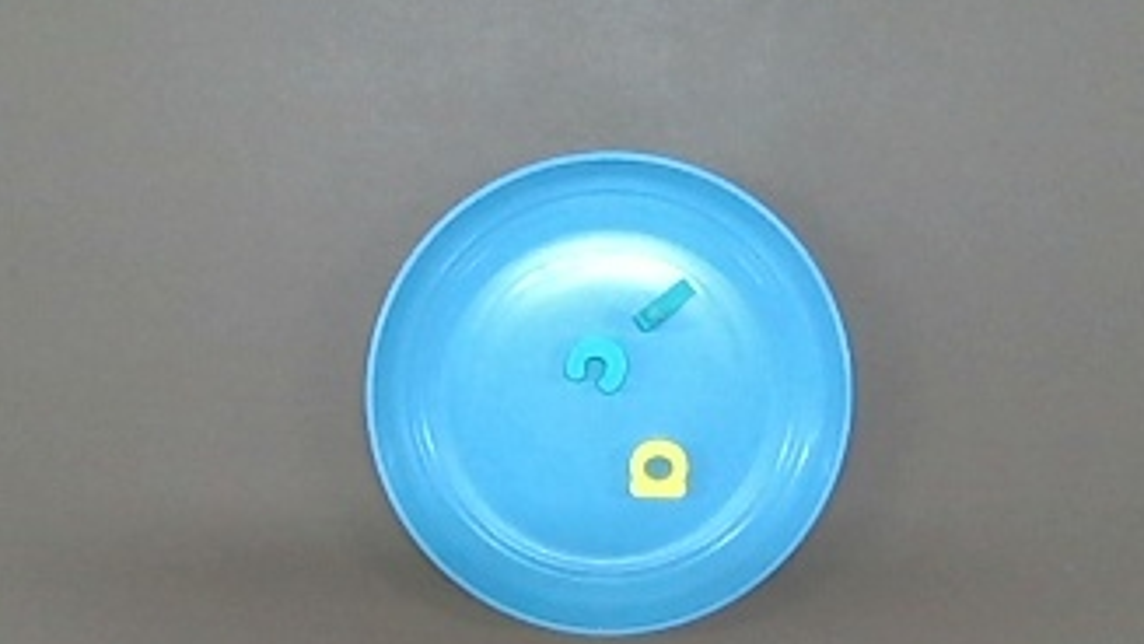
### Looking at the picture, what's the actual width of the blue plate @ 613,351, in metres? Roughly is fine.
Around 0.20 metres across.

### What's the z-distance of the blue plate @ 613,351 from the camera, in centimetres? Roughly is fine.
Its depth is about 57 centimetres.

